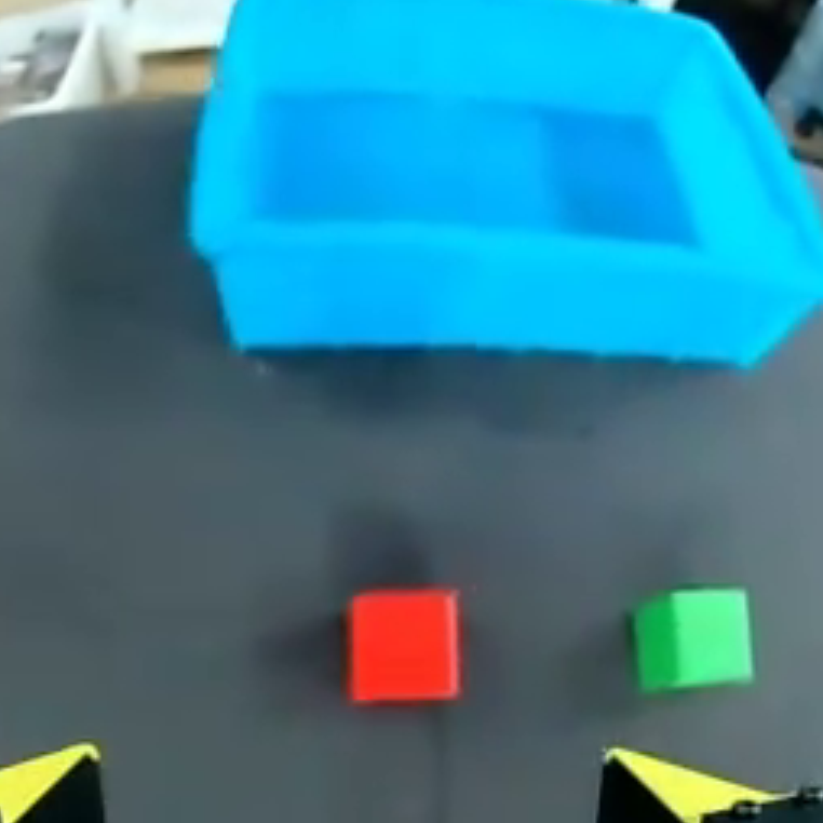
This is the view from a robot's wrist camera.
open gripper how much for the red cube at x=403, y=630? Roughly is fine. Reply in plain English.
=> The width of the red cube at x=403, y=630 is 3cm.
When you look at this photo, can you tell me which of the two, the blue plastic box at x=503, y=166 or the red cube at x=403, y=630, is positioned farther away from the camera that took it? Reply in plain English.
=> In this photo, of the blue plastic box at x=503, y=166 and the red cube at x=403, y=630, the more distant one is the blue plastic box.
